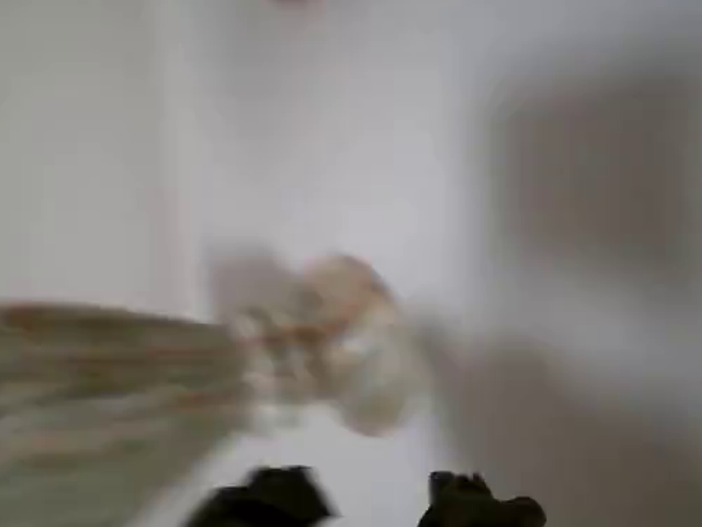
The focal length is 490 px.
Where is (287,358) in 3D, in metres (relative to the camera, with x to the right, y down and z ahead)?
(-0.016, 0.024, 0.123)

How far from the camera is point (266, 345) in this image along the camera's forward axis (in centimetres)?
12.3

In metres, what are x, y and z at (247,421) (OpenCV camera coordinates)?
(-0.025, 0.039, 0.117)

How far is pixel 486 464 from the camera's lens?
0.410 ft

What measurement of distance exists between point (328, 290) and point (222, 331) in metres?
0.037

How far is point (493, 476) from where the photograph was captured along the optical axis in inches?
4.86

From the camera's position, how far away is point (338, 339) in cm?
13.1

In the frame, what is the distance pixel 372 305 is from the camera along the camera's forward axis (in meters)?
0.136

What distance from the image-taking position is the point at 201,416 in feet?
0.347

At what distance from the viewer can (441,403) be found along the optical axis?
0.134 meters

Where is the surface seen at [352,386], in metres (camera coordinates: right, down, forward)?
(0.000, 0.033, 0.131)

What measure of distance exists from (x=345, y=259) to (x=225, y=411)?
65 millimetres

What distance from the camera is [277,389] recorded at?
0.394 ft

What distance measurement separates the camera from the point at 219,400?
11.0 cm

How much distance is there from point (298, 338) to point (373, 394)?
26 mm
